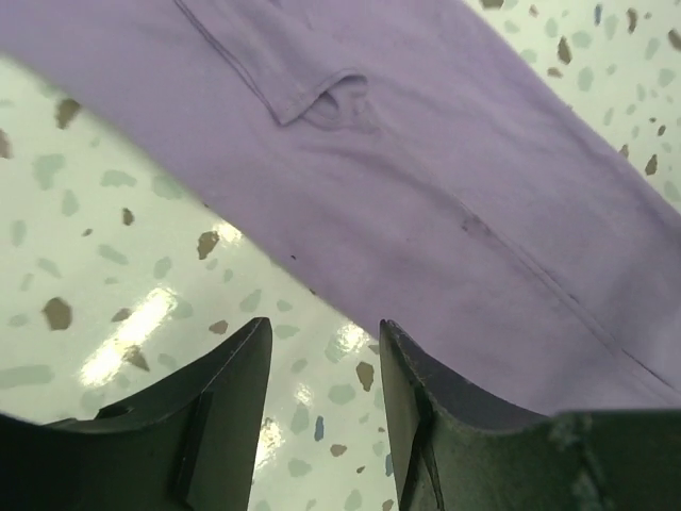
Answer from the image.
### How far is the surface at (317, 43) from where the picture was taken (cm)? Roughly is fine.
Approximately 27 centimeters.

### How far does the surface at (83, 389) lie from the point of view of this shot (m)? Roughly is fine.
The depth is 0.24 meters.

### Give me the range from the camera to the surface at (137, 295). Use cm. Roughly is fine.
Approximately 24 centimeters.

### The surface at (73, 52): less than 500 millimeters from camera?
yep

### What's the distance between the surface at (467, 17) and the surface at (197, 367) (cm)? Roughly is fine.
About 30 centimeters apart.

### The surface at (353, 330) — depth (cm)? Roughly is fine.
It's roughly 28 centimeters from the lens.

